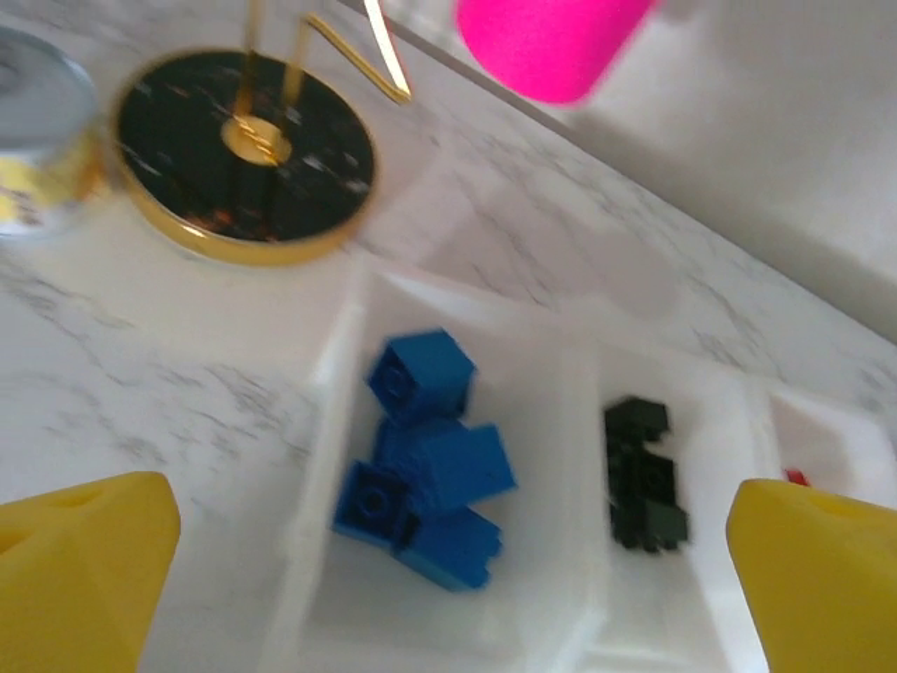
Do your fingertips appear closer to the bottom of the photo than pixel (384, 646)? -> No.
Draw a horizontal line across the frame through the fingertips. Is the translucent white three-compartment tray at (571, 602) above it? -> No.
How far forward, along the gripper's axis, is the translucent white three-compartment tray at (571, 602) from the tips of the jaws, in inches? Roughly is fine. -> 3in.
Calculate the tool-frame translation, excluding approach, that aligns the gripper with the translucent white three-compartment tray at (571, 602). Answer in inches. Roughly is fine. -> Right 2in, down 5in.
